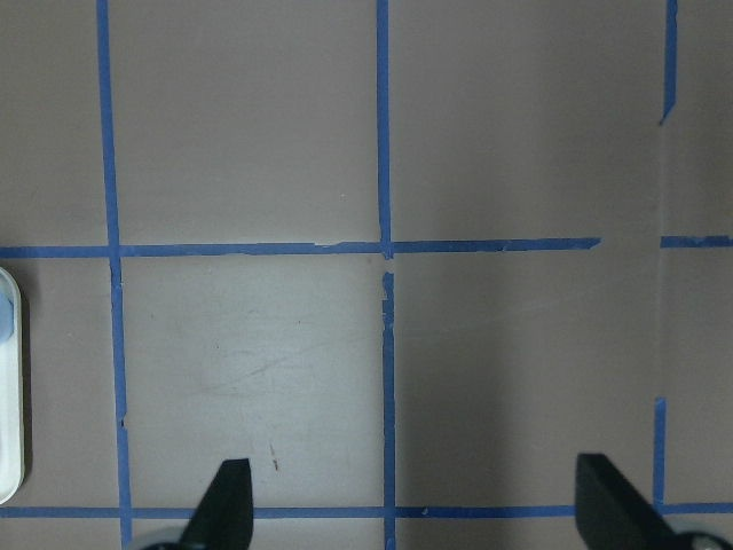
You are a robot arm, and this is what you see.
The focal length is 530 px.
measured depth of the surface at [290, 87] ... 45.5 centimetres
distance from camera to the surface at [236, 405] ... 47.5 centimetres
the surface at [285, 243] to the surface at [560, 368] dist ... 26.5 centimetres
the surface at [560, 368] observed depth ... 46.8 centimetres
